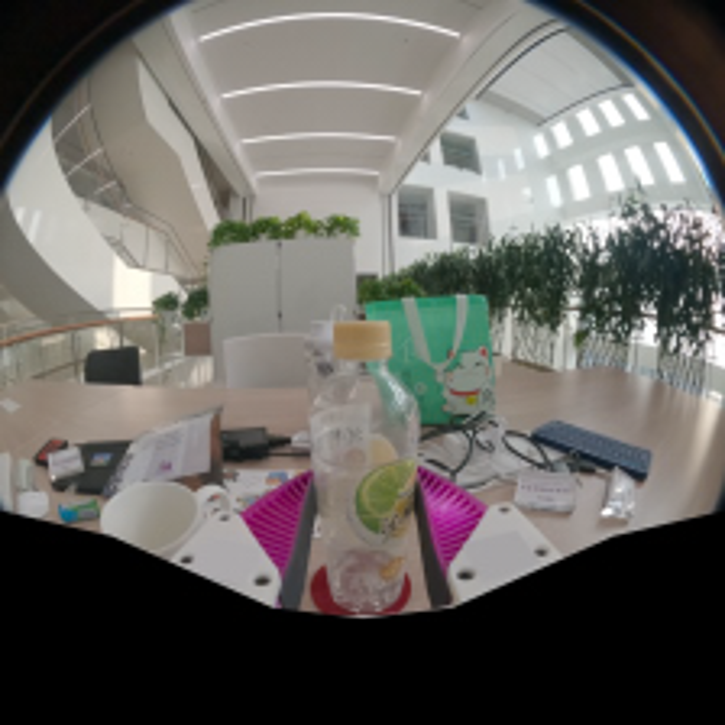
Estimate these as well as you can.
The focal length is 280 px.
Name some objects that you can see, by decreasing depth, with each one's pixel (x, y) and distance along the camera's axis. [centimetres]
1. green potted plant: [390, 286]; 298.4 cm
2. green potted plant: [334, 224]; 287.5 cm
3. green potted plant: [302, 224]; 277.1 cm
4. green potted plant: [195, 302]; 274.5 cm
5. white cabinet: [286, 286]; 273.1 cm
6. green potted plant: [267, 228]; 272.3 cm
7. green potted plant: [166, 309]; 259.5 cm
8. green potted plant: [228, 231]; 258.6 cm
9. white chair: [257, 360]; 93.2 cm
10. green tote bag: [441, 347]; 52.0 cm
11. black power adapter: [250, 441]; 42.3 cm

